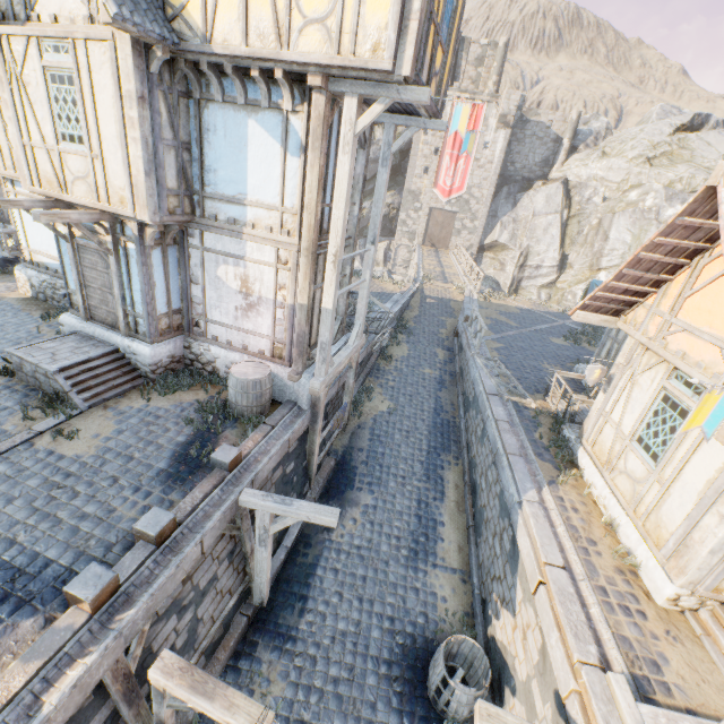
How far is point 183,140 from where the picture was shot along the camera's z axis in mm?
7527

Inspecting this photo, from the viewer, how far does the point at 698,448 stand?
589cm

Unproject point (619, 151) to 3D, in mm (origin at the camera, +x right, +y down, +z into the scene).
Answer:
(24505, -20089, 34469)

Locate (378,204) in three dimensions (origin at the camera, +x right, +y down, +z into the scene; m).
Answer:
(0.43, -4.11, 9.42)

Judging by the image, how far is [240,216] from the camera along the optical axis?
8.00 m

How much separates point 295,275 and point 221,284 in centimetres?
210

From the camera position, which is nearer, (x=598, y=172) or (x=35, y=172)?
(x=35, y=172)

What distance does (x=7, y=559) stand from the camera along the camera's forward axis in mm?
5031

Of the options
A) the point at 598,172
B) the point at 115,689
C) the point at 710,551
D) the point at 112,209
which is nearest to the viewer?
the point at 115,689

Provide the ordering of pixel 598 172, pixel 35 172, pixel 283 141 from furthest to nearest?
pixel 598 172 → pixel 35 172 → pixel 283 141

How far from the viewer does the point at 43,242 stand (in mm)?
11797

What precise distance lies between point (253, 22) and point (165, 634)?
9.86m

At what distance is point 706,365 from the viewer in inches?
230

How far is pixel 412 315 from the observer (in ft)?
66.3

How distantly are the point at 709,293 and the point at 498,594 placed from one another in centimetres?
693

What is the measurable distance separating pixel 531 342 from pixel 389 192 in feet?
96.6

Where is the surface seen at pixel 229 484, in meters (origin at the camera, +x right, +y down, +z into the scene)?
(-2.47, 2.28, 6.71)

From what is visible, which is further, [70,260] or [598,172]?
[598,172]

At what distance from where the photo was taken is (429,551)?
31.6 feet

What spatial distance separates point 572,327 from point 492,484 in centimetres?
1454

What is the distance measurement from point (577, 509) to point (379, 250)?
3770cm

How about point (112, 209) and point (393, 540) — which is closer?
point (112, 209)

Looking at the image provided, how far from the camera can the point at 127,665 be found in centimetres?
479
